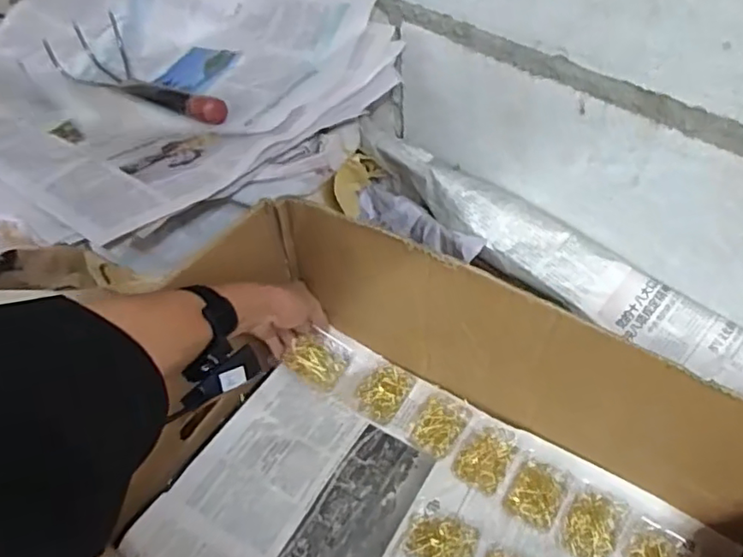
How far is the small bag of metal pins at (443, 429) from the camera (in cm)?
67.1
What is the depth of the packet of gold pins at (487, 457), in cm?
65.2
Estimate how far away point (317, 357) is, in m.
0.678
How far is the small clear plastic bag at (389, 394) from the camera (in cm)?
68.9
